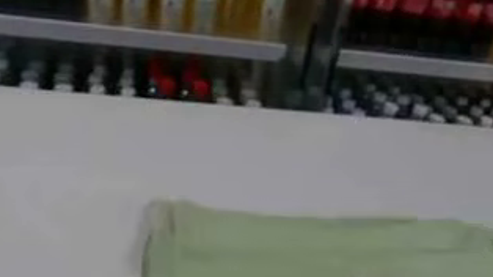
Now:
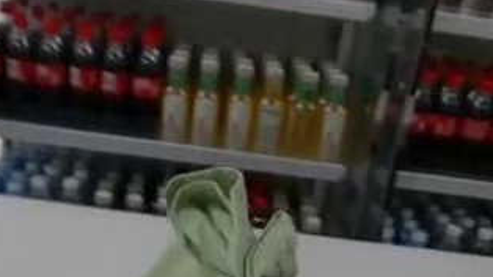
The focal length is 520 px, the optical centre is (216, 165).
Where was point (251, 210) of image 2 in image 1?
[192, 95]
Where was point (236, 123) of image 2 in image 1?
[170, 1]
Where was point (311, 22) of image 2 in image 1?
out of view
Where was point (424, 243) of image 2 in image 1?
hidden
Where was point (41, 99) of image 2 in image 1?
out of view
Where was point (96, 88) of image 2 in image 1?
out of view
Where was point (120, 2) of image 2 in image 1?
out of view
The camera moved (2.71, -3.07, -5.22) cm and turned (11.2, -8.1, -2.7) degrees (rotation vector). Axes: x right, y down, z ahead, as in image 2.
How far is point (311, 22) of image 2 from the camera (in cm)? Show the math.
Match in image 1: out of view, so can't triangulate
Depth ≈ 139.6 cm
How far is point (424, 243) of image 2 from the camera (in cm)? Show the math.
Match in image 1: hidden, so can't triangulate
Depth ≈ 124.1 cm
